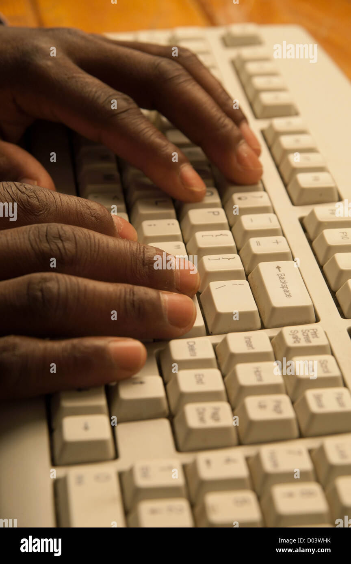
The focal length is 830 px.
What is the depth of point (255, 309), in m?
0.26
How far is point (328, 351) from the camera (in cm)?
25.4
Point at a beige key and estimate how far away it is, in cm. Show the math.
Location: (281, 294)
Edges: (261, 262), (299, 322)
Span in pixels = sqrt((299 - 261)**2 + (322 - 262)**2) = 71 px
Physical span ~ 2.3 cm
Distance from the camera = focal length * physical span / span in pixels = 830 * 2.3 / 71 = 26.9 cm
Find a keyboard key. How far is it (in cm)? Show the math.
Location: (90, 498)
Edges: (57, 492), (122, 504)
Span in pixels = sqrt((122 - 57)**2 + (504 - 492)**2) = 66 px
Physical span ~ 1.8 cm
Distance from the camera = focal length * physical span / span in pixels = 830 * 1.8 / 66 = 22.6 cm
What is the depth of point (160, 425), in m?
0.24
